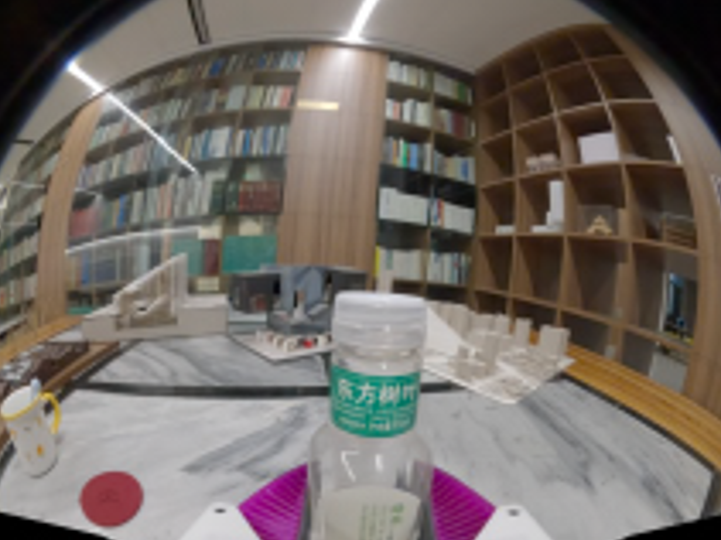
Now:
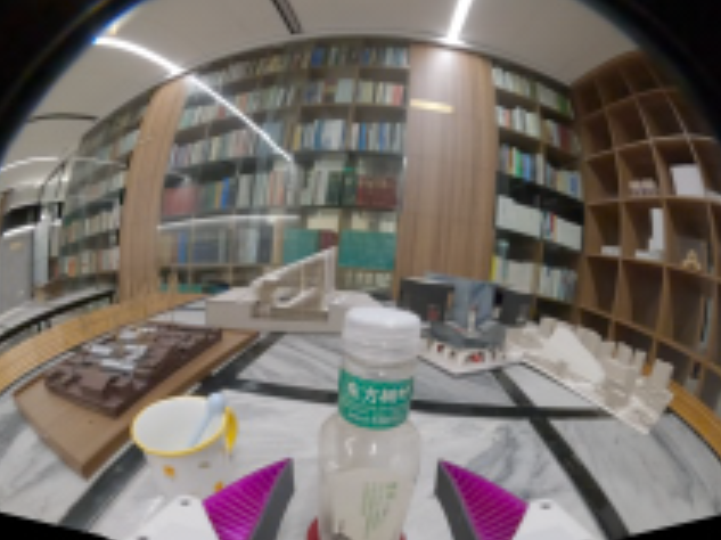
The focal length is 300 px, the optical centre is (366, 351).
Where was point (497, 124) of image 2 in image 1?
[384, 117]
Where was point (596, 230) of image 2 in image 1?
[490, 211]
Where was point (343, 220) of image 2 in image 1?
[227, 227]
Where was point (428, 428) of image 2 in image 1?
[214, 411]
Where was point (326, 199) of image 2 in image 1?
[209, 208]
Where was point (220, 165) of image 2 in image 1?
[119, 183]
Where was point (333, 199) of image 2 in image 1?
[216, 207]
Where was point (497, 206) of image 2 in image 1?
[379, 198]
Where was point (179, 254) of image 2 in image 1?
[83, 276]
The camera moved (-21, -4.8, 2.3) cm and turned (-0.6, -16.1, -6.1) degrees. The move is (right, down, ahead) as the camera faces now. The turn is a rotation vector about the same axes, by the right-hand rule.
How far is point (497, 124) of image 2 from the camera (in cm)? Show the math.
In image 1: (384, 117)
Lens distortion: too large to triangulate
Estimated depth ≈ 178.2 cm
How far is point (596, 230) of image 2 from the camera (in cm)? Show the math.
In image 1: (490, 211)
Lens distortion: too large to triangulate
Estimated depth ≈ 193.7 cm
